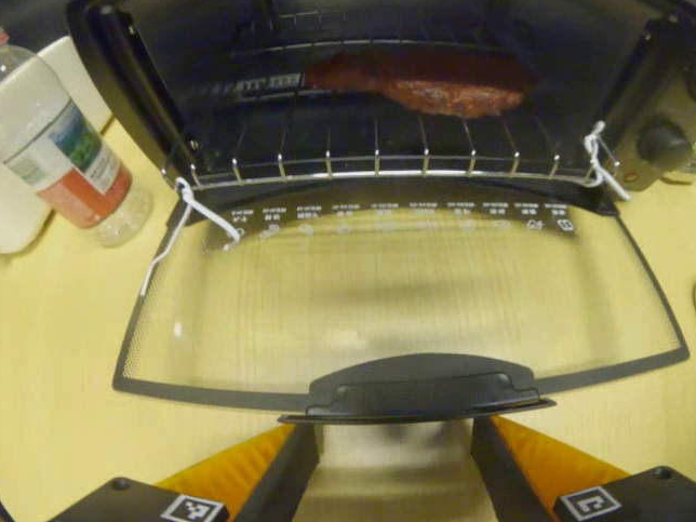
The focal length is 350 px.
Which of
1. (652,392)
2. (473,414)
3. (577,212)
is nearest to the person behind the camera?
(473,414)

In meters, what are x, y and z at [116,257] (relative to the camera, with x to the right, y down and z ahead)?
(-0.181, -0.004, 0.225)

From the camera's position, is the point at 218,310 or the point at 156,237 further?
the point at 156,237

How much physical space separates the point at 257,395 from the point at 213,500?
9.6 centimetres

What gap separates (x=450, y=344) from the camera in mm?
170

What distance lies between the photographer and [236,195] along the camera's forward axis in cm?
21.3

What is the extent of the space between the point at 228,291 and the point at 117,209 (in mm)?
115

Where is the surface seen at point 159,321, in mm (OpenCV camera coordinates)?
(-121, 42, 194)

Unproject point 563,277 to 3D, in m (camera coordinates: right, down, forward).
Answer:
(0.130, 0.011, 0.180)

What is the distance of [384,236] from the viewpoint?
0.207 meters

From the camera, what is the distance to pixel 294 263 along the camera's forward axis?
203mm

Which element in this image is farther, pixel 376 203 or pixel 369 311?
pixel 376 203

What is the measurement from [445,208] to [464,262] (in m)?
0.044

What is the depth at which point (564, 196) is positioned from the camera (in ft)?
0.636

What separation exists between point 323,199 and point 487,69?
0.139 m

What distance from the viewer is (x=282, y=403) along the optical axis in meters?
0.162

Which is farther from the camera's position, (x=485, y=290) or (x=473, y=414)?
(x=485, y=290)

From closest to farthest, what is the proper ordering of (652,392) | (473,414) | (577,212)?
1. (473,414)
2. (652,392)
3. (577,212)

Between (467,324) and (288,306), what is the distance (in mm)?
99

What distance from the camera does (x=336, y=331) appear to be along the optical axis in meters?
0.180

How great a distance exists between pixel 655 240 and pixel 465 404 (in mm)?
220

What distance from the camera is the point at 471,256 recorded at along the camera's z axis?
19.4 centimetres

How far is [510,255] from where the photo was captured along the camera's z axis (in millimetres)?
191
